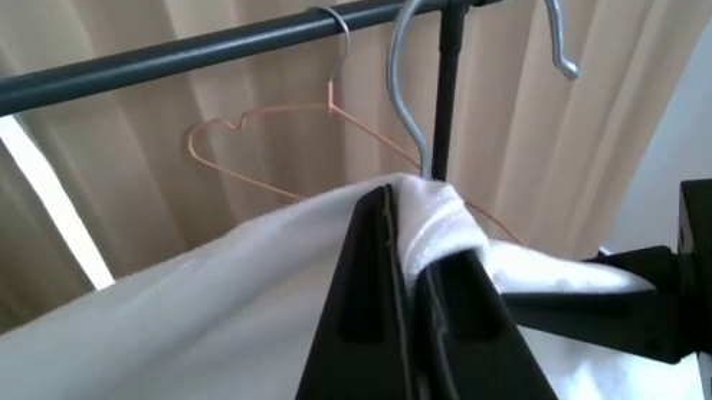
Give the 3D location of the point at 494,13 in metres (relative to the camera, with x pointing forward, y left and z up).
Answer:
(0.727, -0.212, 0.286)

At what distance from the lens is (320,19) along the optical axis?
36.5 cm

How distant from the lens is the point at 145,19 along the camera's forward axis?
0.489 m

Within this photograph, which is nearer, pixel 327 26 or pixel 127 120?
pixel 327 26

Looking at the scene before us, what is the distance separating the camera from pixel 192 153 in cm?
62.3

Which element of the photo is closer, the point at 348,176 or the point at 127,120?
the point at 127,120

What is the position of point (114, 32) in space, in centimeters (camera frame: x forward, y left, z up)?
(48.4, 24.5, 17.0)

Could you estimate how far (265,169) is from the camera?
703 mm

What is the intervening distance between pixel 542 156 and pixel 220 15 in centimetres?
70.0

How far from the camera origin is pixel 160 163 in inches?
24.24

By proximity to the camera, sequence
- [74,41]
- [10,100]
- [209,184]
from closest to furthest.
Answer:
[10,100], [74,41], [209,184]

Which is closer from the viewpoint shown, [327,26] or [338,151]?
[327,26]

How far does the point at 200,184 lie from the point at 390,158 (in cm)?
30.9

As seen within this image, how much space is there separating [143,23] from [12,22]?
112mm

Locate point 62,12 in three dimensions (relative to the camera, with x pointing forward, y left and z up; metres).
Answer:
(0.455, 0.279, 0.178)

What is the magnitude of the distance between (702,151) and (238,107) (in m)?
1.155

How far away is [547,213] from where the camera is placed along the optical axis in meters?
1.103

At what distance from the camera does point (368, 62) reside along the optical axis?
0.667 meters

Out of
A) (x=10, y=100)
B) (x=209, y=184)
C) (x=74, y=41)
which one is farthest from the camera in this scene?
(x=209, y=184)

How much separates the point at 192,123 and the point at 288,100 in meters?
0.129

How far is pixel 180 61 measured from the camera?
1.116ft

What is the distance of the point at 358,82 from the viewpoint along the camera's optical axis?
2.238 ft

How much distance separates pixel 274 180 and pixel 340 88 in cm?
17.1
